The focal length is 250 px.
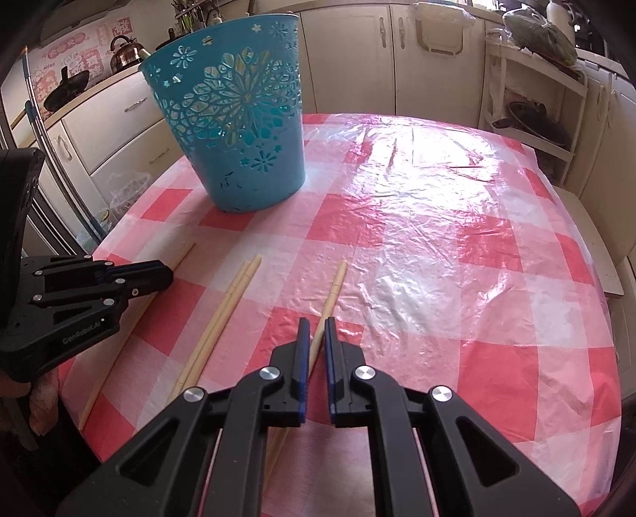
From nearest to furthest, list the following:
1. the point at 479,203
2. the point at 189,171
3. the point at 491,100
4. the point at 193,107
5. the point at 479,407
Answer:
the point at 479,407 → the point at 193,107 → the point at 479,203 → the point at 189,171 → the point at 491,100

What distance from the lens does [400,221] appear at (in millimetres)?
177

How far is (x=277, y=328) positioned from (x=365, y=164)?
0.610ft

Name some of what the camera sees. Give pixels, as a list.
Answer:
- kettle [125,49]
- white shelf rack [533,103]

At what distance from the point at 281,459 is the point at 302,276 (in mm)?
111

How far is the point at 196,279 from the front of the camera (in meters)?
0.17

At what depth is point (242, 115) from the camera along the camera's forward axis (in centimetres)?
13.8

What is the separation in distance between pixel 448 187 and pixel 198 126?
0.21 m

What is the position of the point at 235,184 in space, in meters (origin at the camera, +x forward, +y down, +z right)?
(0.183, -0.067, -0.067)

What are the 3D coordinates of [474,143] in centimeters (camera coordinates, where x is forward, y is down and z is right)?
(24.5, -16.3, 20.7)

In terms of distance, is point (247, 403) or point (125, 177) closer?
point (247, 403)

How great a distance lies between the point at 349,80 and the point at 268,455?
1.17 m

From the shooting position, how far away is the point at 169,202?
0.812 feet

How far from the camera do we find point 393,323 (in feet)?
0.42

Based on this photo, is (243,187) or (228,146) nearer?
(228,146)

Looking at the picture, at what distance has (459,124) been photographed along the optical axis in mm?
786

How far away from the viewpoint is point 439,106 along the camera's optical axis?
765 millimetres

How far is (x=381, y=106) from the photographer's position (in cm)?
87.9
